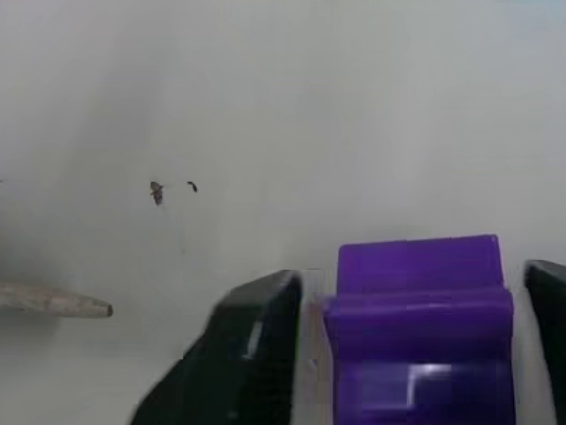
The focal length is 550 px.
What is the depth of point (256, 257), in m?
0.122
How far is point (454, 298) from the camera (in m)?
0.089
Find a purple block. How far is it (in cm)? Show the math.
Position in the image: (419, 330)
Endpoints: (327, 334), (512, 332)
Apparent size = sqrt((512 - 327)**2 + (334 - 332)**2) = 185 px
Actual size ~ 3.2 cm
Distance from the camera = focal length * actual size / apparent size = 550 * 3.2 / 185 = 9.5 cm
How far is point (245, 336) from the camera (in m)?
0.075
